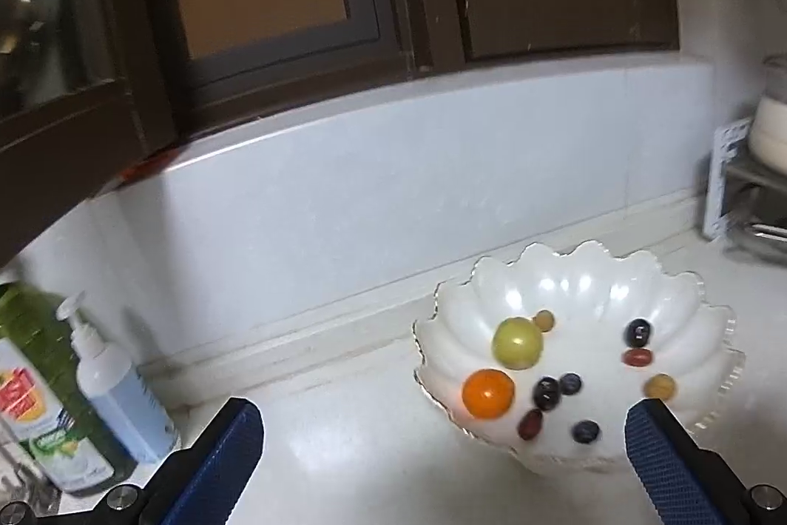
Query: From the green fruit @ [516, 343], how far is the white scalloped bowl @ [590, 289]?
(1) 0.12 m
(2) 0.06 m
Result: (1)
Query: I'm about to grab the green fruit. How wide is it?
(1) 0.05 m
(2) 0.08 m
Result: (1)
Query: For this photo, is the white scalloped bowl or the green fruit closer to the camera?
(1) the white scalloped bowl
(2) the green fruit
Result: (2)
